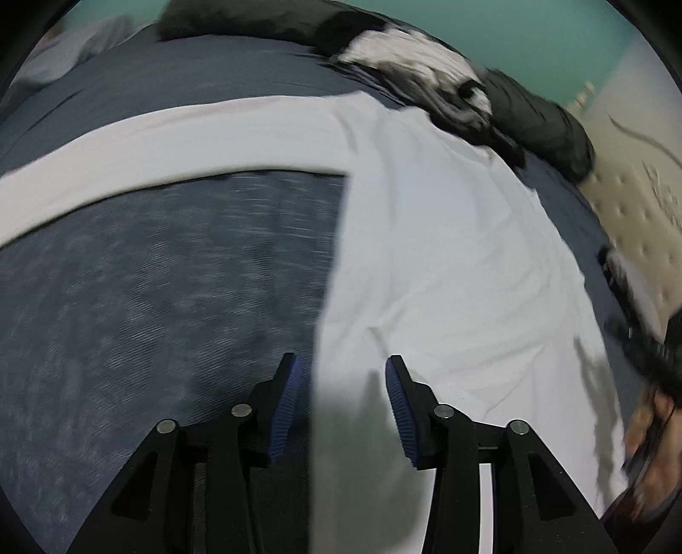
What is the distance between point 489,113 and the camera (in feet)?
1.522

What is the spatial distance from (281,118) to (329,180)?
0.319 feet

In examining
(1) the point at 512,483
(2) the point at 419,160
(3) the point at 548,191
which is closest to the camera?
(1) the point at 512,483

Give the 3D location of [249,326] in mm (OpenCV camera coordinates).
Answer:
(-48, 18, 132)

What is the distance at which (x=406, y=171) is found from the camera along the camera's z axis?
24.3cm

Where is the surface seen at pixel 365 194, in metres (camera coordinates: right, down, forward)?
(0.018, -0.077, 0.198)

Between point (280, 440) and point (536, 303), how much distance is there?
285mm

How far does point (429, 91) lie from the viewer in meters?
0.391

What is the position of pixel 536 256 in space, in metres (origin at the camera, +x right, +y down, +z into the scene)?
(0.260, -0.048, 0.283)

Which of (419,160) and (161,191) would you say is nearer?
(161,191)

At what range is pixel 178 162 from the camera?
0.152m

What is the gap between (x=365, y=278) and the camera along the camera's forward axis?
166 mm

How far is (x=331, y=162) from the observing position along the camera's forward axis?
20.4cm

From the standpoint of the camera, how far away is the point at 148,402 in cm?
9.4

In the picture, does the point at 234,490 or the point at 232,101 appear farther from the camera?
the point at 232,101

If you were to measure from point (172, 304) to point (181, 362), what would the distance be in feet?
0.103

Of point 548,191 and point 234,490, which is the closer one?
point 234,490

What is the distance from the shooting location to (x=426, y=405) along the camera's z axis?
0.256 feet

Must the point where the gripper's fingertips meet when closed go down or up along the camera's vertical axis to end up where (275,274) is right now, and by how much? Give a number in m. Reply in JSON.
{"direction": "up", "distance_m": 0.045}

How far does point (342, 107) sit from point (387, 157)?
10.5 centimetres

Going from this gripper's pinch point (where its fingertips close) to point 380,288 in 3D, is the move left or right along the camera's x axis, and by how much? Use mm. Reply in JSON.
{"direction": "right", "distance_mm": 25}

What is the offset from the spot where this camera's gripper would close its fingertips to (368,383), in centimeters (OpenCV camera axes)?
(1.4, 1.6, 0.9)

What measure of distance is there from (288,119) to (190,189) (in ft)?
0.436

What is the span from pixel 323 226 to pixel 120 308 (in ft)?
0.464

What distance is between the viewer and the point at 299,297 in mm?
151

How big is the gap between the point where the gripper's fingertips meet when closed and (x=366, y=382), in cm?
2.2

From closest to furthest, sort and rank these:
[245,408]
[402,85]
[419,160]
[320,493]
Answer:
[245,408], [320,493], [419,160], [402,85]
